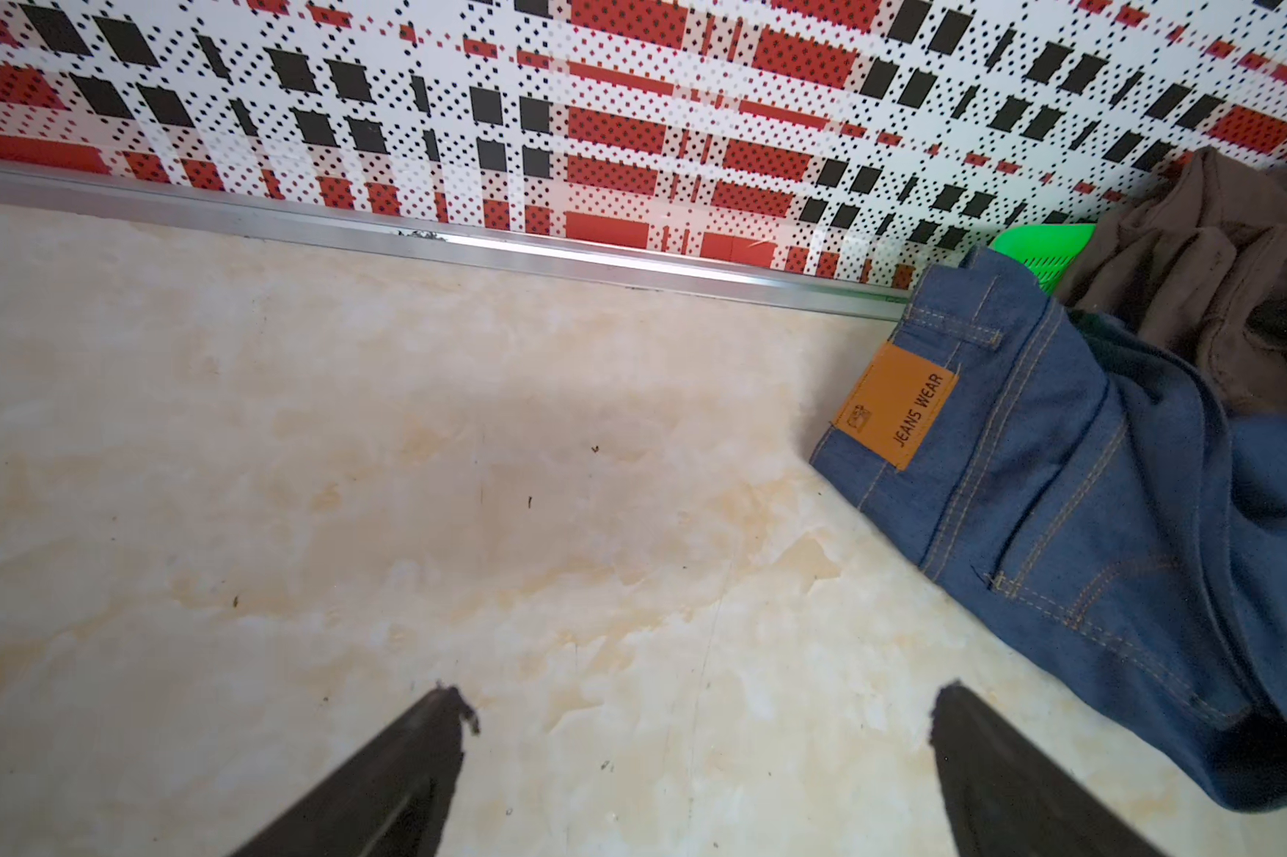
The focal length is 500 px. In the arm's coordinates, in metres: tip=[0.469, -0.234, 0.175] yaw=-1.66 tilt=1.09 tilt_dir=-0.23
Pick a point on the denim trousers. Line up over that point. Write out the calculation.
Denim trousers: at (1089, 495)
Going straight down, the gripper lands at: (608, 762)
Offset right in the picture ≈ 0.225 m
Offset up in the picture ≈ 0.106 m
Picture right, in the arm's axes = (cos(yaw), sin(yaw)) = (cos(-1.66), sin(-1.66)) = (-0.089, -0.996)
Picture up, in the arm's axes = (-sin(yaw), cos(yaw)) = (0.996, -0.089)
Move = offset right × picture right + offset up × picture up = 0.225 × (-0.089, -0.996) + 0.106 × (0.996, -0.089) = (0.086, -0.234) m
New position = tip + move = (0.469, -0.234) + (0.086, -0.234) = (0.555, -0.468) m
Distance to move = √(0.086² + (-0.234)²) = 0.249 m
Lined up before the move (within 0.02 m)? 0.249 ≥ 0.02, so no
